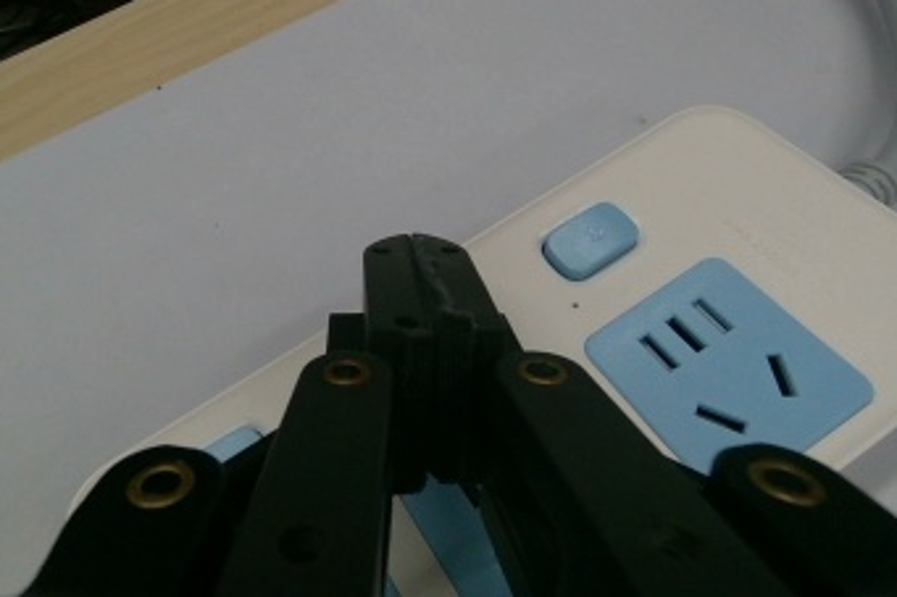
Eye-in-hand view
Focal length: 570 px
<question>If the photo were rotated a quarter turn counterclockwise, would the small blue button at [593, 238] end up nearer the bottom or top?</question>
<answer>top</answer>
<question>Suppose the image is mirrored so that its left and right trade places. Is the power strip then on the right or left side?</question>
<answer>left</answer>
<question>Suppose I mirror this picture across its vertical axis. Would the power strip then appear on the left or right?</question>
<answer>left</answer>
